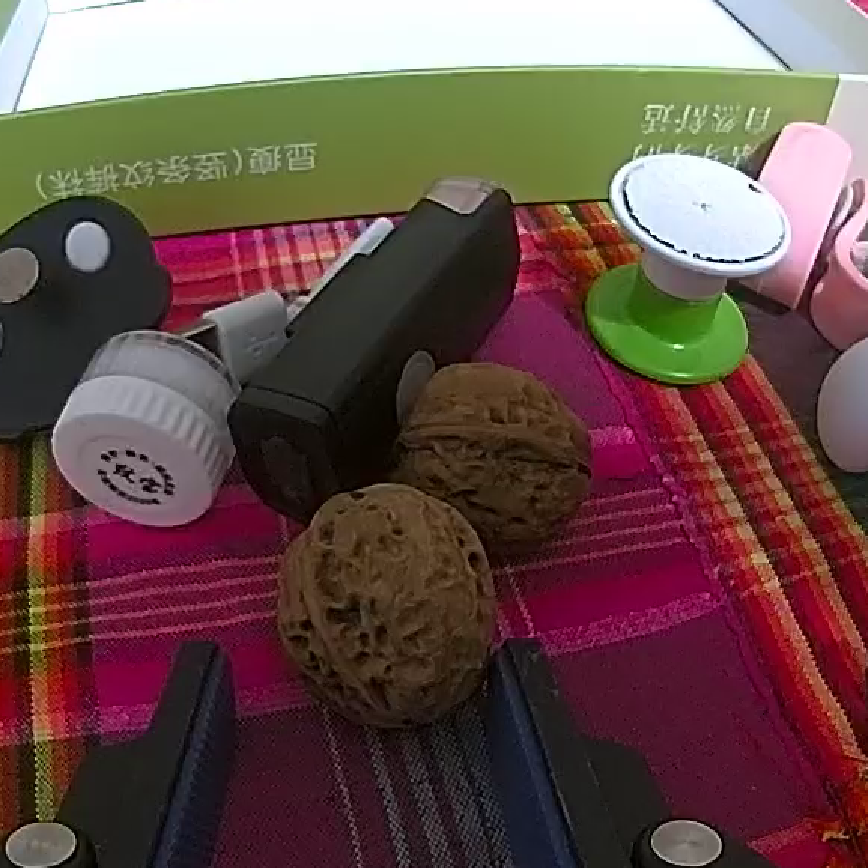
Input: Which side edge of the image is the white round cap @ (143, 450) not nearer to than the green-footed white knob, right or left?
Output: right
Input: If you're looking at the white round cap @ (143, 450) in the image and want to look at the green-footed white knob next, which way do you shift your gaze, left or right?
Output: right
